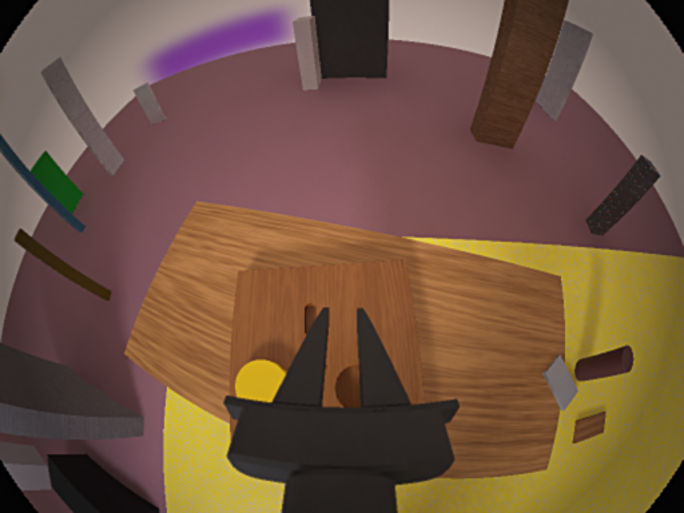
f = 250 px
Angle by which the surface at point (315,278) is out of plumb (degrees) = 90
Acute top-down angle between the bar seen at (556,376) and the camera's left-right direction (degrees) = 62
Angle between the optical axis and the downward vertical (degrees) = 28
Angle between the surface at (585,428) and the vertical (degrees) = 90
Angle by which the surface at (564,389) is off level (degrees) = 1
